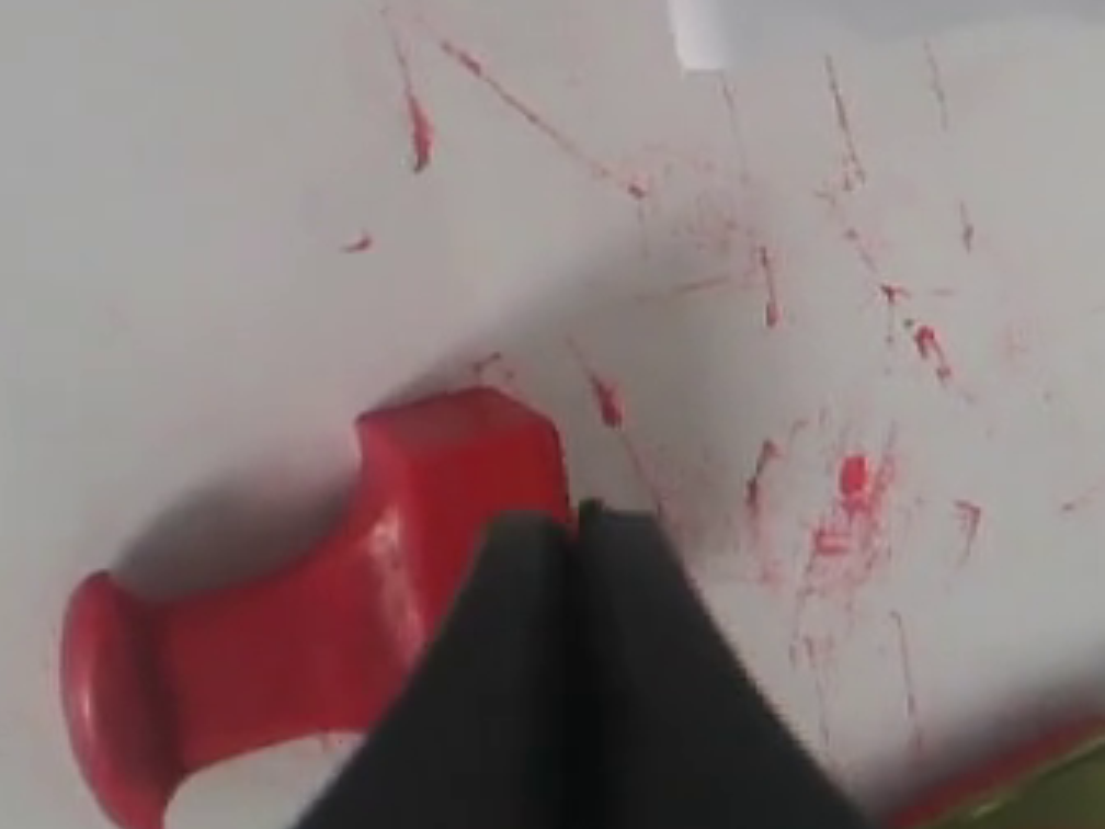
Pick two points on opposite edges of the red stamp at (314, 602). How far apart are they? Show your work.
Physical size ≈ 5.7 cm
Edges: (74, 743), (562, 457)
Apparent size = √((562 - 74)² + (743 - 457)²) = 566 px
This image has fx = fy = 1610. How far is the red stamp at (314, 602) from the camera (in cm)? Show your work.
Distance from the camera = focal length · physical size / apparent size = 1610 · 5.7 / 566 = 16.2 cm
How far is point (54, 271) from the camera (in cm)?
16.8
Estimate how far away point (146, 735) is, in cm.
16.3
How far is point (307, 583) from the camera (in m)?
0.17
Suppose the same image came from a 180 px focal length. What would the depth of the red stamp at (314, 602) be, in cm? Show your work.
Distance from the camera = focal length · physical size / apparent size = 180 · 5.7 / 566 = 1.8 cm
